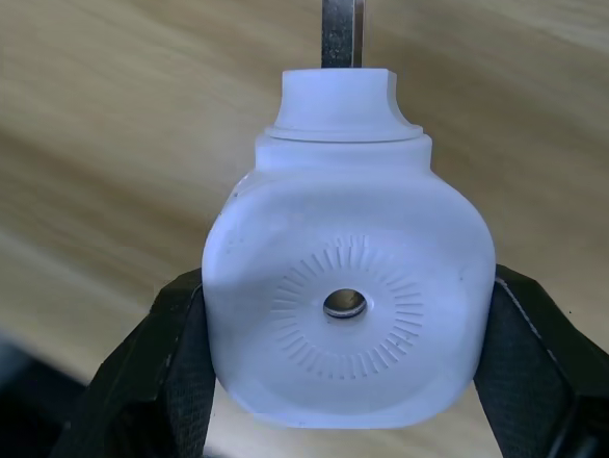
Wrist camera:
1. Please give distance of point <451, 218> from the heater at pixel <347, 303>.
2.7 cm
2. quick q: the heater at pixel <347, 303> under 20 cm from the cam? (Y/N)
Y
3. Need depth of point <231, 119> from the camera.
12.0 cm
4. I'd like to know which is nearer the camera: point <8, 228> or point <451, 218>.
Point <451, 218>
